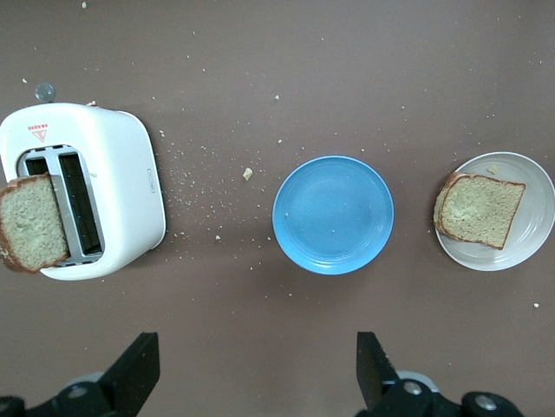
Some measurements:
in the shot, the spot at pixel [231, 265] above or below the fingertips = above
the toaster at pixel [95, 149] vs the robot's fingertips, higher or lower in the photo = higher
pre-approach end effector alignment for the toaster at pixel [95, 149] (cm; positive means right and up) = [-21.2, 11.6]
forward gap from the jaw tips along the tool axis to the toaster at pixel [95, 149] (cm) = 24.7
